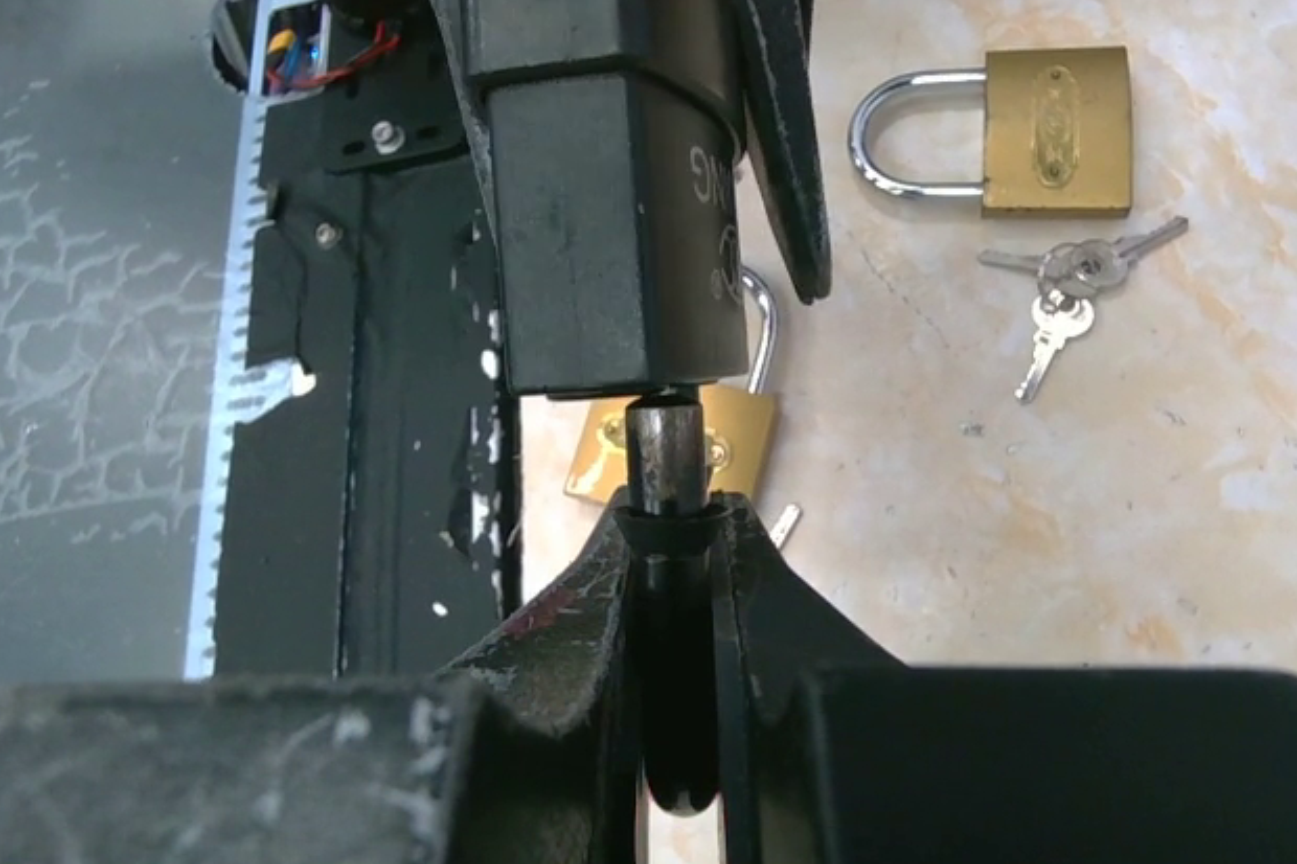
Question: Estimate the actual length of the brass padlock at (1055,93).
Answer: ~9.9 centimeters

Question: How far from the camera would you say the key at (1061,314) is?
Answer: ~31.4 centimeters

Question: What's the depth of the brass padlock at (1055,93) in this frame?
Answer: ~32.6 centimeters

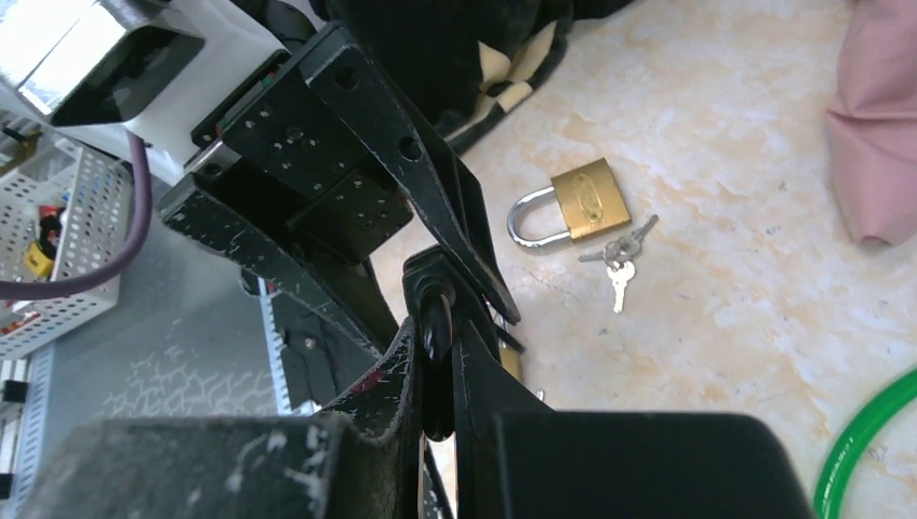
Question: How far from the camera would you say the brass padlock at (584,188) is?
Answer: ~40.1 centimeters

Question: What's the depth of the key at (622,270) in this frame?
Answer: ~37.4 centimeters

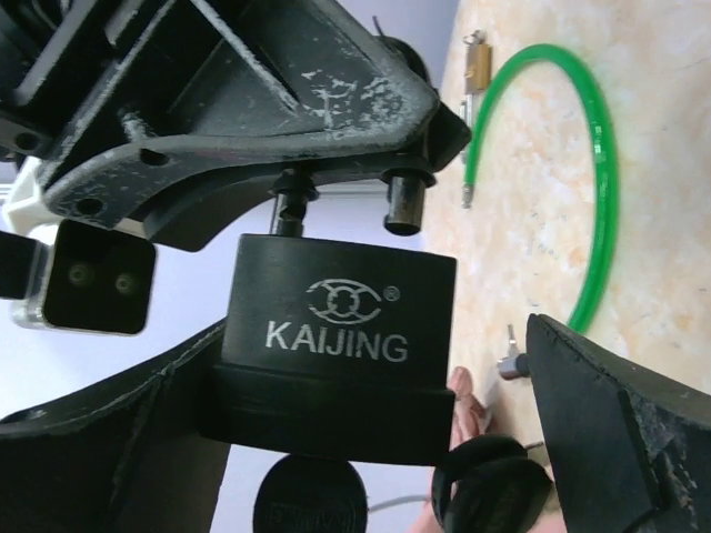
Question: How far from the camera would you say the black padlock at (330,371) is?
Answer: ~9.9 centimeters

